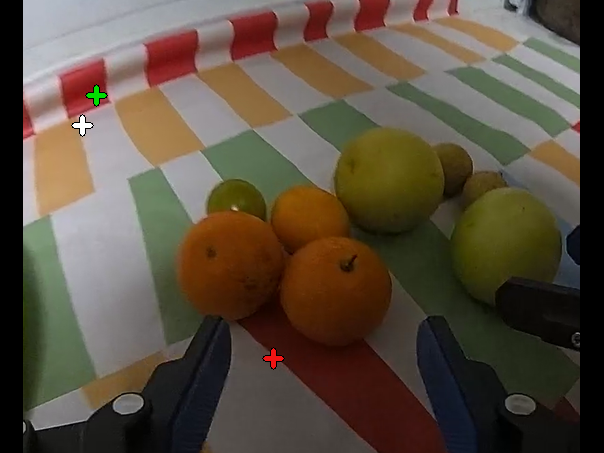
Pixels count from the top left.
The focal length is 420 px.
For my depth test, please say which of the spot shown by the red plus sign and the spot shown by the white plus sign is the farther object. the spot shown by the white plus sign
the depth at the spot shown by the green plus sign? about 11.3 in
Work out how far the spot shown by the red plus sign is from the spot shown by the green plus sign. about 9.9 in
